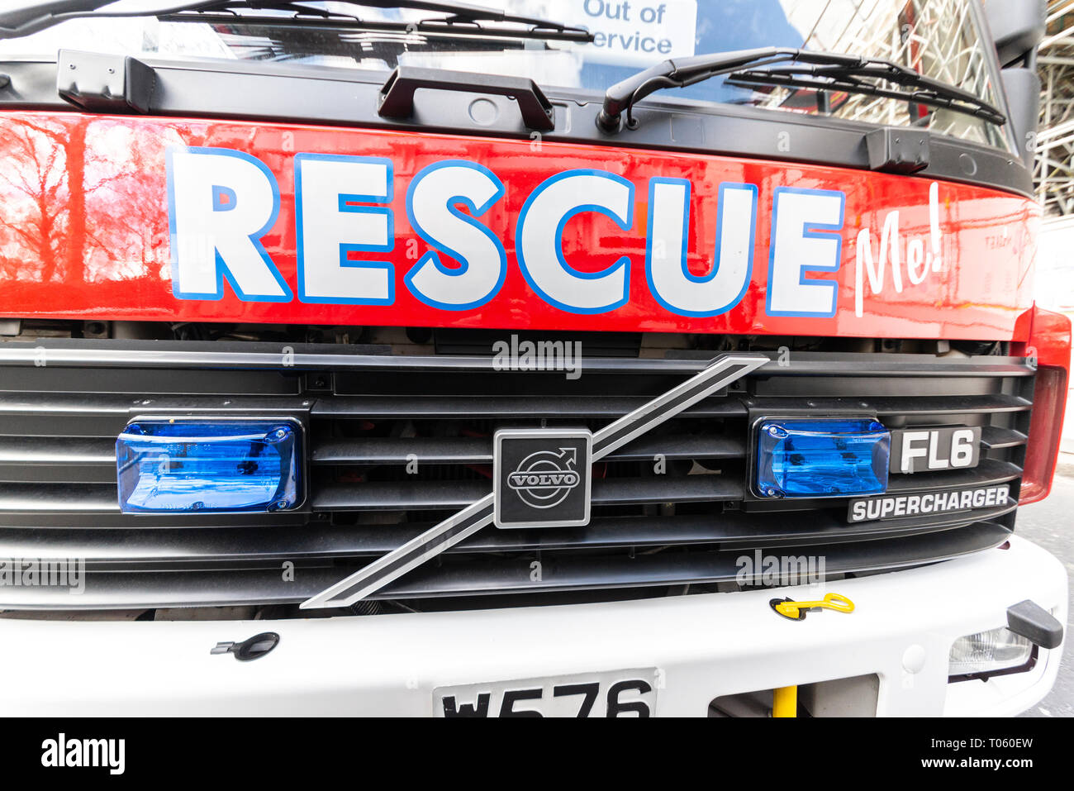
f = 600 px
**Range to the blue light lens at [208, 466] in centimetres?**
75

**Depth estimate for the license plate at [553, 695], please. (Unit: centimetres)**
76

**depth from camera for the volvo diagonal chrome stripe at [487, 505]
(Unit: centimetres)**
82

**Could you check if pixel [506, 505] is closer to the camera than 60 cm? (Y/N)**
N.

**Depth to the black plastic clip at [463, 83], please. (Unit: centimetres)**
75

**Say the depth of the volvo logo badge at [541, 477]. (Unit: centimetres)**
82

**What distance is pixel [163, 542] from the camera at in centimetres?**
80

